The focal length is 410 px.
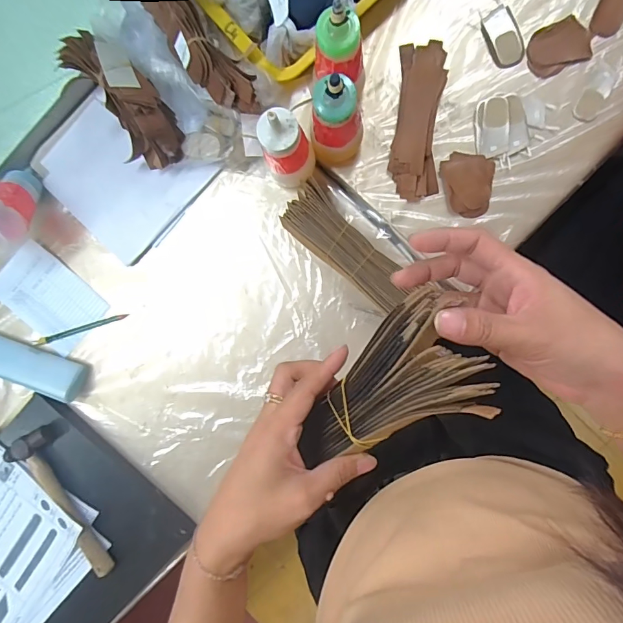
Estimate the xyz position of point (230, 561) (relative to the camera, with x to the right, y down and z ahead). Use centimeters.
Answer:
(-5.2, 16.0, 26.2)

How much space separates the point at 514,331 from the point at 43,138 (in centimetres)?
64.9

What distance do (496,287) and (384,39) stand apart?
0.430 meters

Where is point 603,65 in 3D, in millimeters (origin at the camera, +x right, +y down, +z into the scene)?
(365, -307, 511)

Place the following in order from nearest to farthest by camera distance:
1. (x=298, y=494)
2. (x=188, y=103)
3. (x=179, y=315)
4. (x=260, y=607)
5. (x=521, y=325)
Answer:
(x=521, y=325) < (x=298, y=494) < (x=188, y=103) < (x=179, y=315) < (x=260, y=607)

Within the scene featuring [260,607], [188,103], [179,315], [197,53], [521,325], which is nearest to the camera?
[521,325]

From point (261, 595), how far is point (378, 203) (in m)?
1.319

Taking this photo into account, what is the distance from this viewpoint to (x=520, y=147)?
521 millimetres

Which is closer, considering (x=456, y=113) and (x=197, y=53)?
(x=197, y=53)

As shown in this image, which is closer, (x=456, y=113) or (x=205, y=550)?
(x=205, y=550)

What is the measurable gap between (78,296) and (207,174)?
0.255 meters

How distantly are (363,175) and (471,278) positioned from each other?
1.007 feet

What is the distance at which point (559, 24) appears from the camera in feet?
1.676

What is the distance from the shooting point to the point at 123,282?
1.901 ft

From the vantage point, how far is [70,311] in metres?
0.590

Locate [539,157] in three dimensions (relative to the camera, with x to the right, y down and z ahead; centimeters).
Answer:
(29.2, -19.8, 52.5)

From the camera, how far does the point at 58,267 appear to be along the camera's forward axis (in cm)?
58.7

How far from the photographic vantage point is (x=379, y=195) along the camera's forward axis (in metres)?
0.547

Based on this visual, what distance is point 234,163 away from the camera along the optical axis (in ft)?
1.780

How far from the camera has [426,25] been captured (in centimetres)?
52.6

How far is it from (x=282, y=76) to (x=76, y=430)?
55.5cm

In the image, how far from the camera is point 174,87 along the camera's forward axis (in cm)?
50.6
